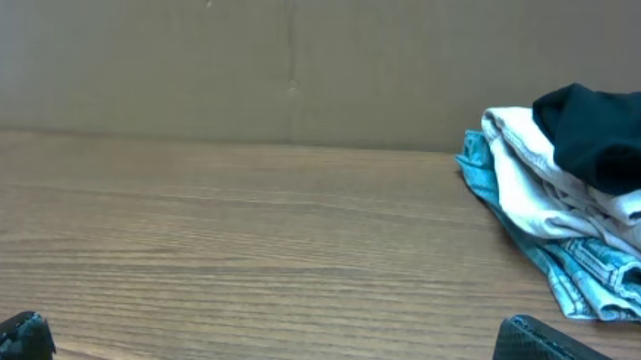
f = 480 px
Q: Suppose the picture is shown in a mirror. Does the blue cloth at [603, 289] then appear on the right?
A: No
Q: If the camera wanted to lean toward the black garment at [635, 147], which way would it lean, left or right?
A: Right
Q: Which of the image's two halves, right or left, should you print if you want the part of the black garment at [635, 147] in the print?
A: Right
